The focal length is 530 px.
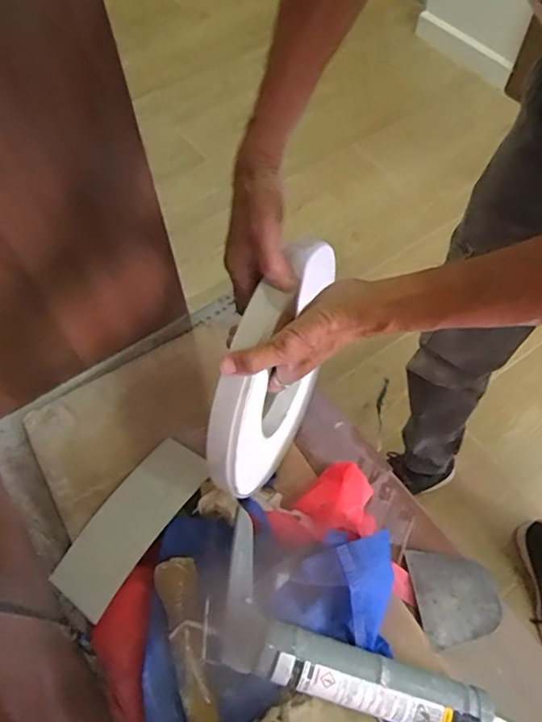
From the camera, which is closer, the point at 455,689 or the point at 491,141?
the point at 455,689

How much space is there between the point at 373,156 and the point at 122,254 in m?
1.20

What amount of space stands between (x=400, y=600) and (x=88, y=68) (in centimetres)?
64.8

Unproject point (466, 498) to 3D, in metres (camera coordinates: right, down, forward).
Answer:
(0.398, 0.280, 1.078)

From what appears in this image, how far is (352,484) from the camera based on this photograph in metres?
0.61

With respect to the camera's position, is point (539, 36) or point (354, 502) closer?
point (354, 502)

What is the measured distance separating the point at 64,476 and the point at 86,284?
0.824 feet

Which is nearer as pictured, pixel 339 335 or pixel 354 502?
pixel 339 335

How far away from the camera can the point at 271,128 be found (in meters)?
0.44

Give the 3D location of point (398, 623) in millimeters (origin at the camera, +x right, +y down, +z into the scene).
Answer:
(145, 299, 604)

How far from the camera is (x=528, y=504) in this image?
1.08m

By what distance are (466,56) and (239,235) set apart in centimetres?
166.0

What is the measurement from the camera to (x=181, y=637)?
1.747ft

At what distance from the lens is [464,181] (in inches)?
62.23

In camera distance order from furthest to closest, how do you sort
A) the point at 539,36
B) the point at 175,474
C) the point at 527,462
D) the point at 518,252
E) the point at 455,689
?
the point at 539,36, the point at 527,462, the point at 175,474, the point at 455,689, the point at 518,252

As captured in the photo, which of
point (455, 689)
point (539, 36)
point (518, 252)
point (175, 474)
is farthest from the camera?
point (539, 36)

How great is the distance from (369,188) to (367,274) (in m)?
0.30

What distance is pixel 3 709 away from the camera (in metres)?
0.39

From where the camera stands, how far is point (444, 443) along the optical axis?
0.91 metres

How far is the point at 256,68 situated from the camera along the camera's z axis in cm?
196.5

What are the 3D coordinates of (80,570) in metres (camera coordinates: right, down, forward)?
(-0.219, 0.240, 0.608)

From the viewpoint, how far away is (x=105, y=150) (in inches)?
21.19

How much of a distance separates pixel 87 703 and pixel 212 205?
1247 mm
